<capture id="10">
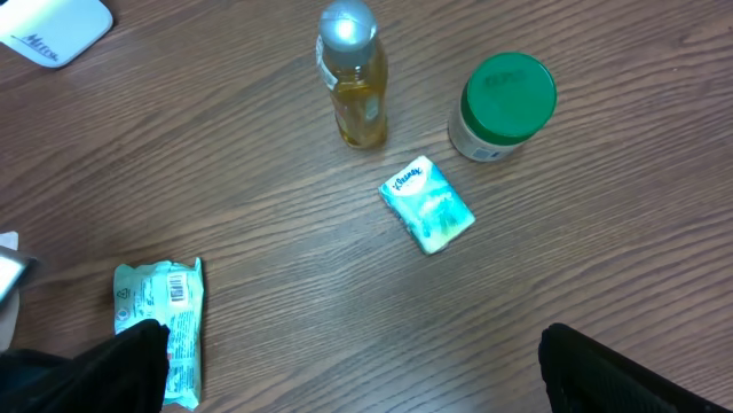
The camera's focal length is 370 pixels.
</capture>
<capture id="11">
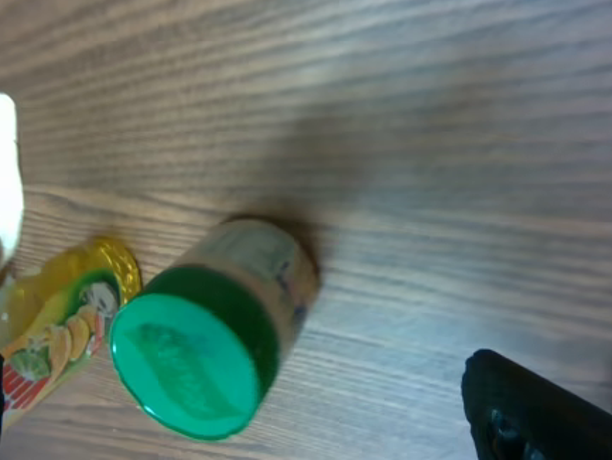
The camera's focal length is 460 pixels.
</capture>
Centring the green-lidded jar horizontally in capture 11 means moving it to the right.
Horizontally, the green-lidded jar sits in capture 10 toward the right.
